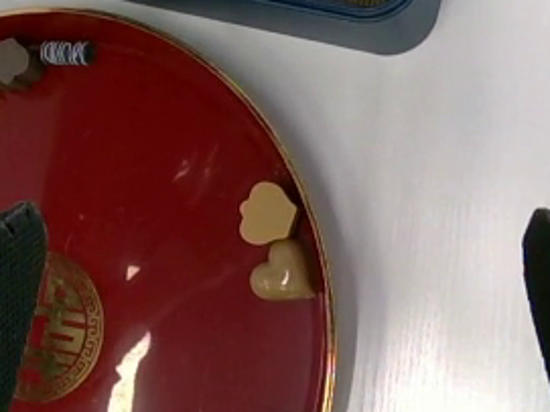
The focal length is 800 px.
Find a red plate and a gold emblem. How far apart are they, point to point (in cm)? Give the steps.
Red plate: pixel (136, 149), depth ≈ 38.1 cm
Gold emblem: pixel (63, 344), depth ≈ 37.4 cm
Gap across the image ≈ 9.8 cm
Depth gap = 38.1 - 37.4 = 0.7 cm
Straight-line distance = √(gap across the image² + depth gap²) = √(9.8² + 0.7²) = 9.8 cm
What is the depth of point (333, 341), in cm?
32.1
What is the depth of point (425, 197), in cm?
34.4
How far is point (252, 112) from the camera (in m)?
0.347
